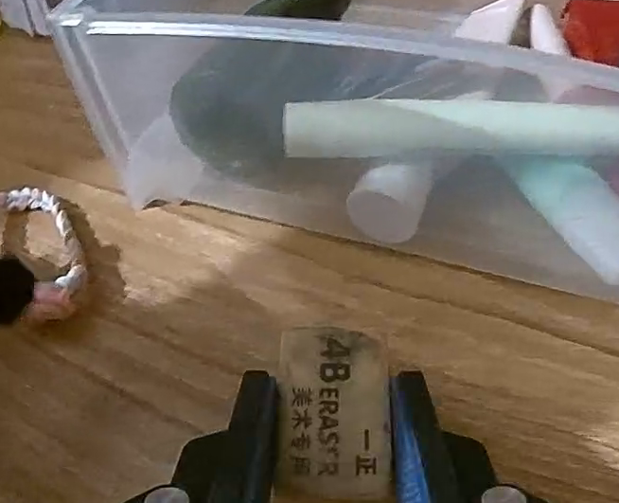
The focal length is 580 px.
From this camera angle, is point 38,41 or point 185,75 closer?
point 185,75

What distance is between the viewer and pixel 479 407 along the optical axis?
13.8cm

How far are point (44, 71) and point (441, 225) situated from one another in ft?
0.774

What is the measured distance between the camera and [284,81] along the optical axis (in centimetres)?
13.2

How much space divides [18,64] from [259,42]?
0.238 metres

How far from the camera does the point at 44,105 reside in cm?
25.8

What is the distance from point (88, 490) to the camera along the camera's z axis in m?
0.135

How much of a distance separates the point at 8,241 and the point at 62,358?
6.5cm

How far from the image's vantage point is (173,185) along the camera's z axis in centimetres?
18.8

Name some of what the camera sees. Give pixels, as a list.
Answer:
- clear plastic bin (527, 225)
- pink-and-white braided bracelet (59, 225)

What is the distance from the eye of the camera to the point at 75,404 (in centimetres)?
15.3

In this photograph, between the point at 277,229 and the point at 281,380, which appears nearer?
the point at 281,380

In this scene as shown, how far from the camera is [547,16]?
215 millimetres

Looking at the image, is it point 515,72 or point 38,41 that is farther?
point 38,41

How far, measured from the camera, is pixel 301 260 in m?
0.176

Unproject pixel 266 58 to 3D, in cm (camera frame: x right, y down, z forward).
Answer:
(-1.0, -4.4, 12.8)

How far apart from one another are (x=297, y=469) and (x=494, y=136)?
0.081m

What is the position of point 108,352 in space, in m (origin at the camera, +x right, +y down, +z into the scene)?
(-0.059, 0.030, 0.163)
